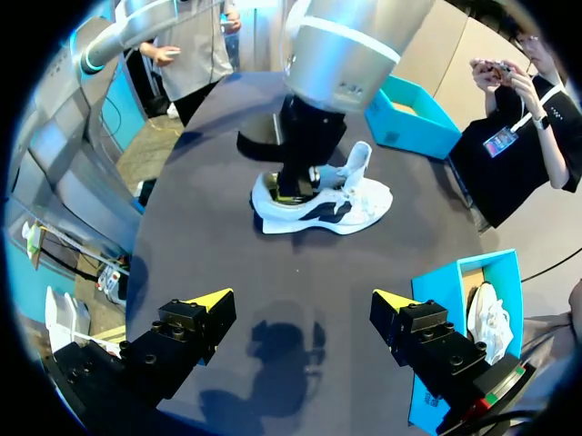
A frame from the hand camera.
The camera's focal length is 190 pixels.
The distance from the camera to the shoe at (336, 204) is 0.333m.
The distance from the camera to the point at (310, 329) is 0.303m.
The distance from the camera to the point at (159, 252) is 0.333m.
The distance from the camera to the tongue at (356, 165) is 0.308m.
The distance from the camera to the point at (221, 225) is 0.374m.
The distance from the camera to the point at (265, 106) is 0.578m.
